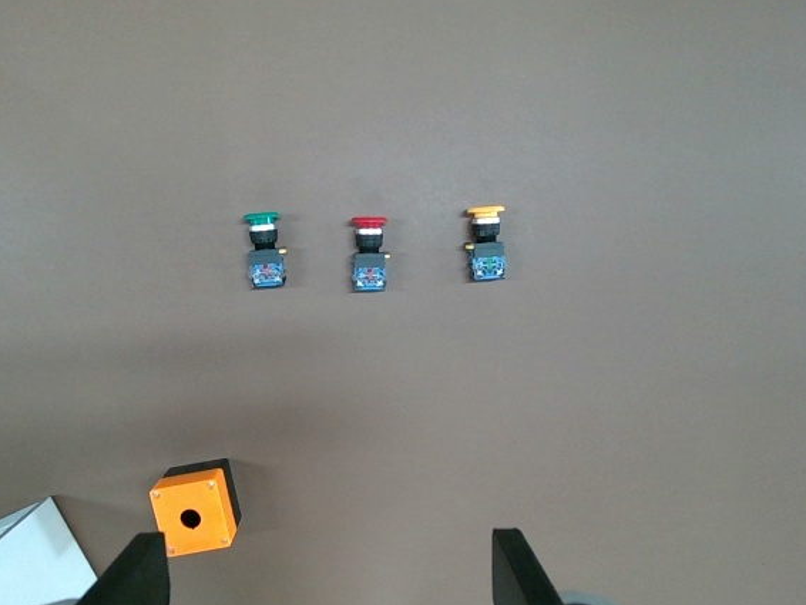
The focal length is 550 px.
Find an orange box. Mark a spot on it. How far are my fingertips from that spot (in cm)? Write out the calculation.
Where the fingertips would meet: pixel (330, 540), depth ≈ 16.4 cm
Orange box: pixel (194, 500), depth ≈ 58.3 cm
Forward = object depth − fingertip depth = 58.3 − 16.4 = 41.9 cm
Right of the fingertips ≈ -17.2 cm
Down from the fingertips ≈ 11.1 cm
Straight-line distance = √(forward² + right² + down²) = √(41.9² + (-17.2)² + 11.1²) = 46.6 cm
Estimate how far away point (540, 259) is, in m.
0.614
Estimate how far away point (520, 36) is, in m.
0.575
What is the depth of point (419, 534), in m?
0.662
